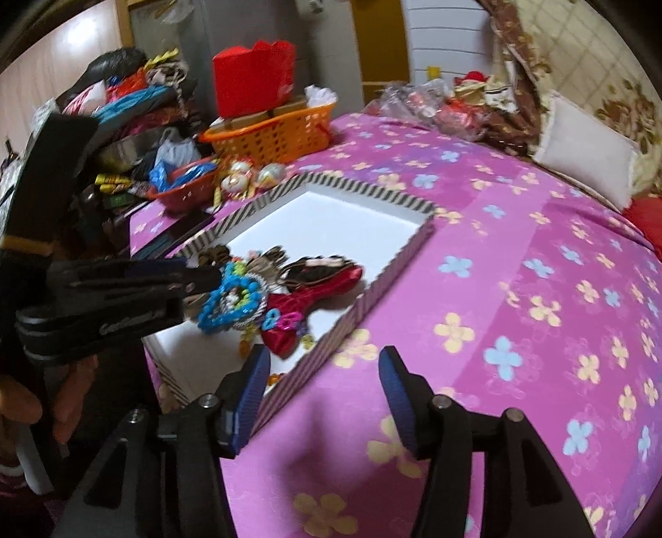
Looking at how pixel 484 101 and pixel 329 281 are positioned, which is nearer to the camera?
pixel 329 281

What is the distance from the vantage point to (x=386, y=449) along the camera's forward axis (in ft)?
0.472

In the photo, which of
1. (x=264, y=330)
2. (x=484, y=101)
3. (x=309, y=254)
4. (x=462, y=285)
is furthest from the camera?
(x=484, y=101)

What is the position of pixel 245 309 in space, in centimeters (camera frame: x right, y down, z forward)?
(-8.2, 3.8, 23.5)

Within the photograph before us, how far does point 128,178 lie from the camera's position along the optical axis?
35.49 inches

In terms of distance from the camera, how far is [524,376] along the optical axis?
0.160 m

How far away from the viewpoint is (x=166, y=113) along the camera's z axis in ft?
2.782

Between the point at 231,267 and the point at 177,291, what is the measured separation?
0.156 metres

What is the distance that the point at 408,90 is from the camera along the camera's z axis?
2.658 feet

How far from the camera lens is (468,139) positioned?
0.668 meters

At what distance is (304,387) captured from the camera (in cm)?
18.6

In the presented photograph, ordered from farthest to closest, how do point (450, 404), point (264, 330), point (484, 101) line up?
point (484, 101)
point (264, 330)
point (450, 404)

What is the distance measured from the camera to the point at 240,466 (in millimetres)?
139

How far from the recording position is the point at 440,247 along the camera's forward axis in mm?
289

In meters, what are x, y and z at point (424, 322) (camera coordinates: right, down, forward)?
(0.084, 0.047, 0.218)

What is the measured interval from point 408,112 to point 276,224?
736 millimetres

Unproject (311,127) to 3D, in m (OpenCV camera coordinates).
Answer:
(-0.044, -0.335, 0.547)

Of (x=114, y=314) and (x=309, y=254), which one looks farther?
(x=309, y=254)

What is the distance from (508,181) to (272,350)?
533 mm

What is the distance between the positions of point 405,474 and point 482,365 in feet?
0.353

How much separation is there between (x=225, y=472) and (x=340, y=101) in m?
1.807

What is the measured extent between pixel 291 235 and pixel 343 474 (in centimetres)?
27.7
